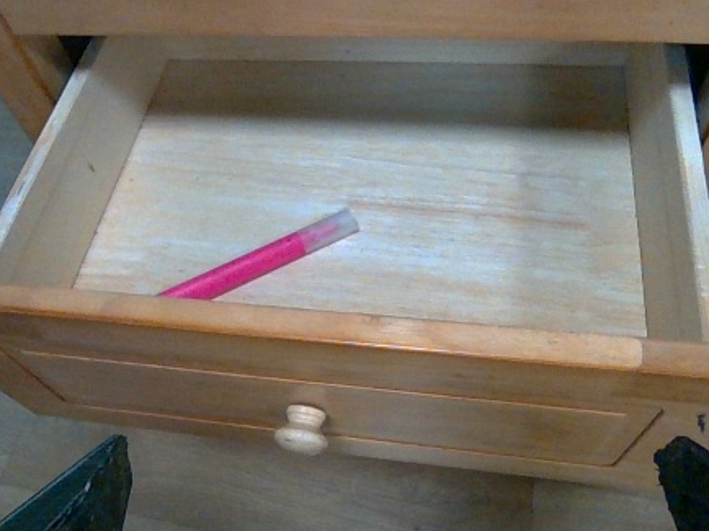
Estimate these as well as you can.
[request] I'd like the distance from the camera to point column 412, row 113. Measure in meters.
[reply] 0.439
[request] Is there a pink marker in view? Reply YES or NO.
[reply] YES
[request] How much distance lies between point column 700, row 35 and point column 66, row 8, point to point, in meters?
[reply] 0.310
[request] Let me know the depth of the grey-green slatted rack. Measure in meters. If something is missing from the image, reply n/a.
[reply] n/a
